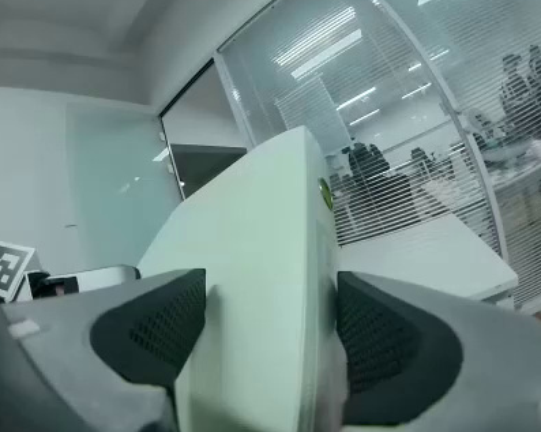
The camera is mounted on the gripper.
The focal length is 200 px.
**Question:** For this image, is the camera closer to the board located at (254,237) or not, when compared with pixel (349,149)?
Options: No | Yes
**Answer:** Yes

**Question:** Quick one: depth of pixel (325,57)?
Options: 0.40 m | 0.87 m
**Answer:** 0.87 m

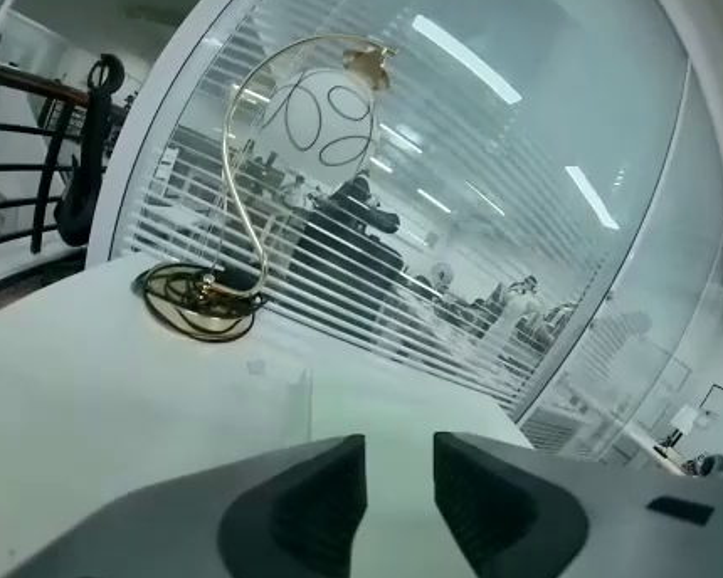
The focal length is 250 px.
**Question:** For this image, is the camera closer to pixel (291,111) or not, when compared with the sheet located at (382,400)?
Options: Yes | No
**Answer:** Yes

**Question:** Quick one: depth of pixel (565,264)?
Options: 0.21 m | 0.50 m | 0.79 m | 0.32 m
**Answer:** 0.50 m

